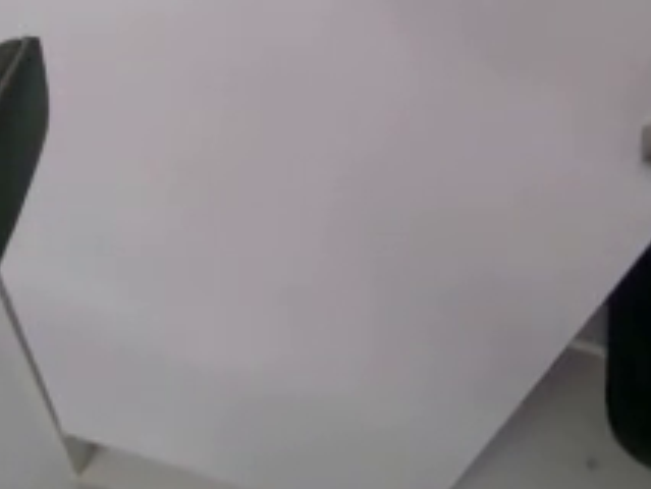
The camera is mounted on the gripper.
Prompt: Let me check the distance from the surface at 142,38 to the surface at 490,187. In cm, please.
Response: The surface at 142,38 and the surface at 490,187 sit about 13.8 centimetres from each other.

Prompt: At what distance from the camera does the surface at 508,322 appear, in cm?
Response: The camera is separated from the surface at 508,322 by 45.7 centimetres.

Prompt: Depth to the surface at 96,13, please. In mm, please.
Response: The surface at 96,13 is at a depth of 343 millimetres.

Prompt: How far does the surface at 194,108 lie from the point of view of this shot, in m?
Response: The distance between the lens and the surface at 194,108 is 0.380 metres.

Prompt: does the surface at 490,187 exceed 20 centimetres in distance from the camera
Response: Yes.

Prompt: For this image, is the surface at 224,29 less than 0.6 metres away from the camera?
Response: Yes.

